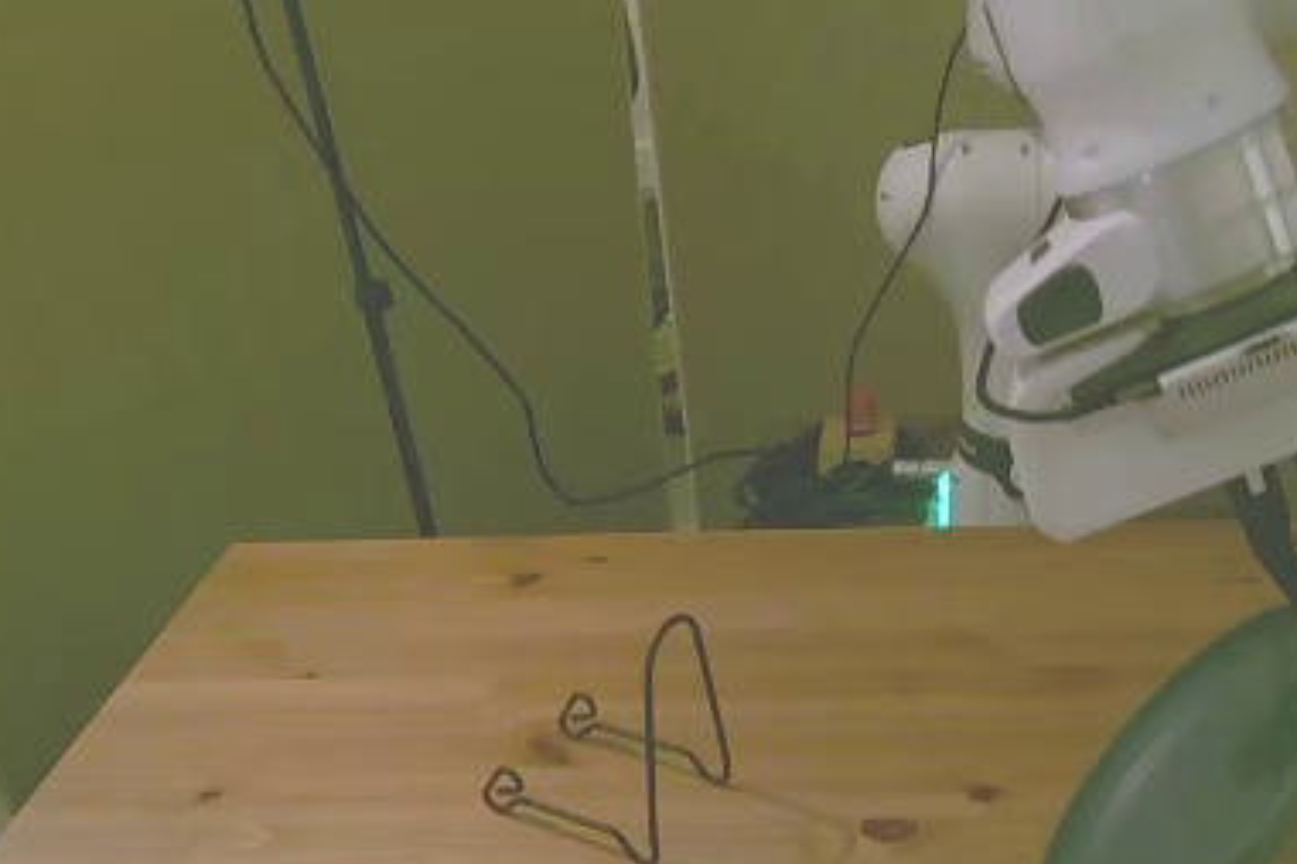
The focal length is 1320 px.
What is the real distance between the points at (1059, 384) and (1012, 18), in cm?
12.8
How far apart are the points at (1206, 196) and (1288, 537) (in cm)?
15.0
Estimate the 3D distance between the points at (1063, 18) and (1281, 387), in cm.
15.9
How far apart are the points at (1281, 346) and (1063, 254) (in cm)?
8.9
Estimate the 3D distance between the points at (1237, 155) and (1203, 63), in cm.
3.2
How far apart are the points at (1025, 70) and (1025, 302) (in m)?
0.079
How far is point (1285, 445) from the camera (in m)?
0.511
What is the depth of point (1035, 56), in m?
0.450
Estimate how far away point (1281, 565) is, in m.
0.538
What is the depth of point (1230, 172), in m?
0.447
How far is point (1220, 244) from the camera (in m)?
0.456
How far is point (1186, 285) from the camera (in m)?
0.466
